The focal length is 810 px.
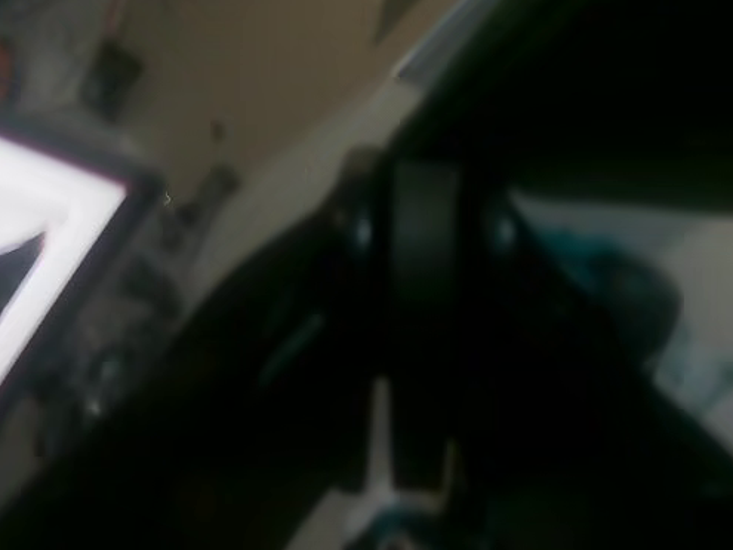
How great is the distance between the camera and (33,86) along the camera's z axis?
116.6cm

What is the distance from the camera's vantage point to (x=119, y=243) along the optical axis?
0.422 m

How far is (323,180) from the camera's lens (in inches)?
24.18

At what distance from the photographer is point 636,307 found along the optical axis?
372mm

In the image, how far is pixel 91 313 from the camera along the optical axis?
78.8 cm

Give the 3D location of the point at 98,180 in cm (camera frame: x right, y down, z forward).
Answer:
(-12.8, -4.6, 39.5)

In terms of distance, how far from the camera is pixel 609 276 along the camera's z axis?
37.3 centimetres

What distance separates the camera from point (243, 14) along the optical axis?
0.770 metres

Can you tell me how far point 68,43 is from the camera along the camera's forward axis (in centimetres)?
110.8

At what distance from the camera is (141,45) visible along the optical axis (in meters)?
0.923

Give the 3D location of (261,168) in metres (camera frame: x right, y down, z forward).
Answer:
(-0.087, -0.090, 0.679)

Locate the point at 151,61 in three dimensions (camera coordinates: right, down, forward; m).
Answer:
(-0.234, -0.235, 0.891)
